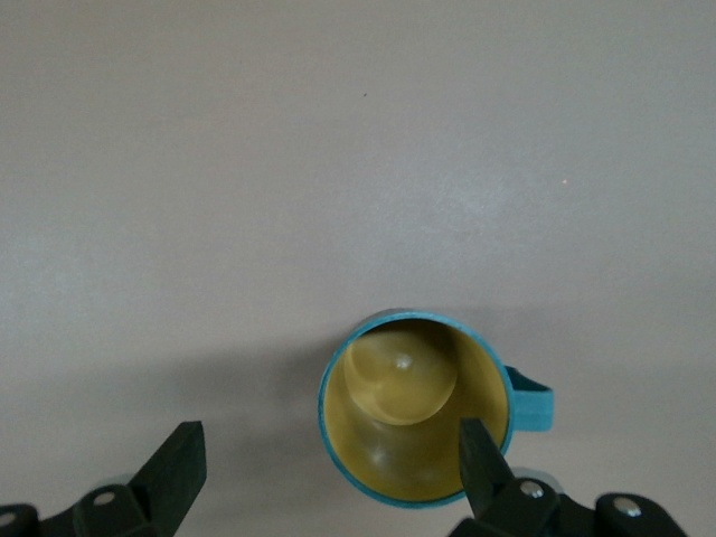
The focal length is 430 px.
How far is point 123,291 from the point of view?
0.279 m

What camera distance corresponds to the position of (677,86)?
269 mm

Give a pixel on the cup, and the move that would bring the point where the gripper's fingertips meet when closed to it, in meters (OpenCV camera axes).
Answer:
(411,423), offset (0.042, 0.035, 0.102)

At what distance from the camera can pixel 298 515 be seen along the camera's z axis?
0.890 feet

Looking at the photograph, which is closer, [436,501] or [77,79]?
[436,501]

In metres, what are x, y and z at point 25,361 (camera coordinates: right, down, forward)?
(-0.220, 0.060, 0.281)

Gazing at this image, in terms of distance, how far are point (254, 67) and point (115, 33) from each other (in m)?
0.097

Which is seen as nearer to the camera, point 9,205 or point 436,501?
point 436,501

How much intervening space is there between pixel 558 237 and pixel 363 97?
15.2 cm

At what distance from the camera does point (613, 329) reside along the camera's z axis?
0.875 feet

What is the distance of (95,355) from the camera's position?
0.279 meters

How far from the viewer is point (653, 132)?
10.58 inches

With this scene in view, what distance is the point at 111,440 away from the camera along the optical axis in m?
0.277

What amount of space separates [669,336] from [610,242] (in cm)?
6.8

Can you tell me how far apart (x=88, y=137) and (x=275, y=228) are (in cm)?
14.0

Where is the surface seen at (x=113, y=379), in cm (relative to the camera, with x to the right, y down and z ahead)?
(-16.0, 7.1, 27.8)

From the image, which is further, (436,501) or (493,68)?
(493,68)

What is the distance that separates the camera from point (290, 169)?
0.277 m
